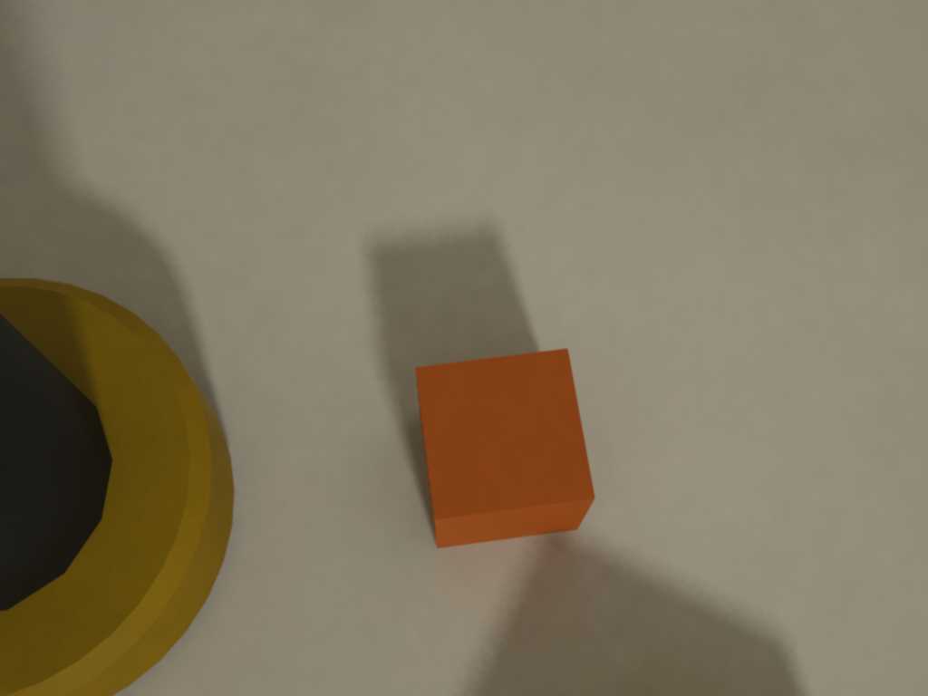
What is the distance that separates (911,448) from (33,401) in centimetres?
21.4

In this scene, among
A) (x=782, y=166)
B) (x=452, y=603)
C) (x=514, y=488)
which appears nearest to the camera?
(x=514, y=488)

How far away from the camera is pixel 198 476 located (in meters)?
0.241

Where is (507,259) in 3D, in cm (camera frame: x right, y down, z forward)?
(1.2, -2.5, 29.7)

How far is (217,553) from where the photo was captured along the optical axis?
255 mm

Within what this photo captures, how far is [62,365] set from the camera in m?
0.248

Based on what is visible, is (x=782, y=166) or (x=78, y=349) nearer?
(x=78, y=349)

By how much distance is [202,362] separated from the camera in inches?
11.24

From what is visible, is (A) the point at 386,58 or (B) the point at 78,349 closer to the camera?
(B) the point at 78,349

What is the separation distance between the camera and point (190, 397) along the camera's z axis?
0.813 ft

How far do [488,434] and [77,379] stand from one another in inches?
3.78

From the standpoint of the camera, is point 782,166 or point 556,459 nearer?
point 556,459

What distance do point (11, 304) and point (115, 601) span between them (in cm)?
7.7

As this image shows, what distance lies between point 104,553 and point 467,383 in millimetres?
88

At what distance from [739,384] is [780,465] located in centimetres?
2.4

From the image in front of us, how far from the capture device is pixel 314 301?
0.292 meters

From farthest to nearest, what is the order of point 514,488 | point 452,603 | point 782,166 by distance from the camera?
point 782,166 → point 452,603 → point 514,488

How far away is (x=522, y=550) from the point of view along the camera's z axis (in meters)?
0.269

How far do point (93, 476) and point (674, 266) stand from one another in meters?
0.162

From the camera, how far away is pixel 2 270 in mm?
295

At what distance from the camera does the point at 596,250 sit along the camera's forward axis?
298 mm

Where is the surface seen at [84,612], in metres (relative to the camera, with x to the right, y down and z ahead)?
(-0.081, 0.057, 0.228)

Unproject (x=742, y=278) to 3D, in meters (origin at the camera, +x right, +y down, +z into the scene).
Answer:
(0.077, -0.019, 0.296)
